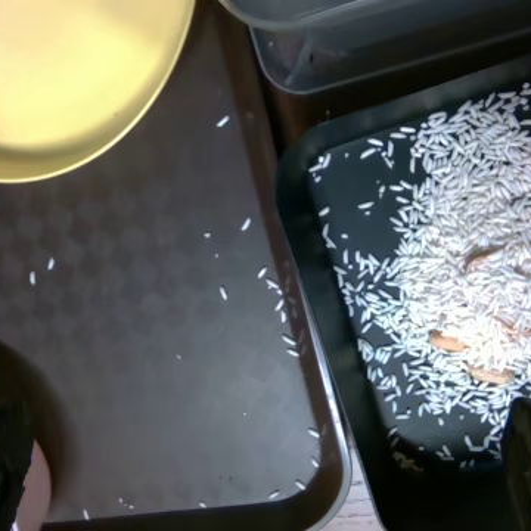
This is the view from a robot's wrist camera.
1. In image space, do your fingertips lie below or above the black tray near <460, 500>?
above
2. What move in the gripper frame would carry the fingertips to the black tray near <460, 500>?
right: 0.094 metres, down: 0.125 metres and forward: 0.087 metres
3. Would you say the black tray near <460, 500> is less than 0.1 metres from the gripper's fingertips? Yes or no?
no
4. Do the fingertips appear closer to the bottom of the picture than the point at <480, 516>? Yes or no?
no
